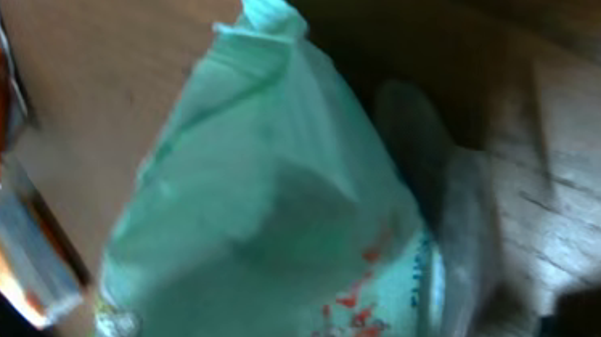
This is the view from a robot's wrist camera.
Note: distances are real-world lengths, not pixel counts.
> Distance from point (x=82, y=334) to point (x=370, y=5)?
359 mm
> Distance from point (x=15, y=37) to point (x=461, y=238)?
196 mm
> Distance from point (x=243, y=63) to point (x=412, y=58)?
29 mm
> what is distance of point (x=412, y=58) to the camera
89 mm
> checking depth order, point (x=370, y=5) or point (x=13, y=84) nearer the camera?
Point (x=370, y=5)
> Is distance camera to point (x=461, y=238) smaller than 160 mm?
Yes
